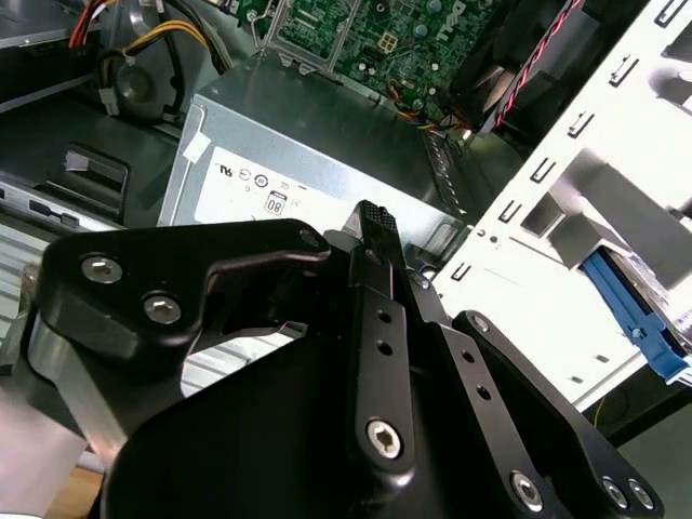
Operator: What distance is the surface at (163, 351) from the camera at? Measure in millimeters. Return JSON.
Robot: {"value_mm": 68}
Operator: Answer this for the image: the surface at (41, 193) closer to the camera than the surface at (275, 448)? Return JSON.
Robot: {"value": false}
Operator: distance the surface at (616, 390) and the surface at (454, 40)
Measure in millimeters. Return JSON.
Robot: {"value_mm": 1784}
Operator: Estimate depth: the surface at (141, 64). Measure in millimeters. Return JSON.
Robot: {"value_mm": 318}
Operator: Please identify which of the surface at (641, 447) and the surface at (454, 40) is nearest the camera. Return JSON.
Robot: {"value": "surface at (454, 40)"}
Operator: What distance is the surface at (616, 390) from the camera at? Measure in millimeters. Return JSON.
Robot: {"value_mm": 1629}
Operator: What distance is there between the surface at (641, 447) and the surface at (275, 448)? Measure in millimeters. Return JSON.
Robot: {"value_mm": 2197}
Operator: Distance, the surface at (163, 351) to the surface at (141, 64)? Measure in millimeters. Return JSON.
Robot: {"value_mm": 322}
